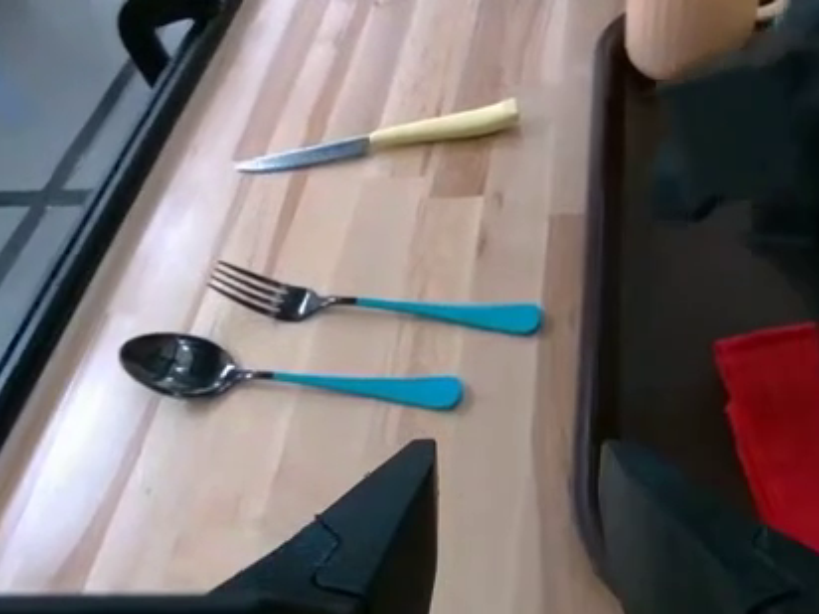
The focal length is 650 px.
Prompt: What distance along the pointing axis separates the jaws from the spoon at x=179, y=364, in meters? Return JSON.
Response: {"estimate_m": 0.248}

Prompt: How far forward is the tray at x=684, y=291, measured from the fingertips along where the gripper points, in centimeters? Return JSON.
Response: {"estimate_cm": 24.8}

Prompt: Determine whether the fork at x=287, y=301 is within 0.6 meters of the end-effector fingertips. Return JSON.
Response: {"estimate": true}

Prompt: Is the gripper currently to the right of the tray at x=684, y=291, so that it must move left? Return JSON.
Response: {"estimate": false}

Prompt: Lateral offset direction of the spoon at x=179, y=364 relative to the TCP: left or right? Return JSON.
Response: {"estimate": "left"}

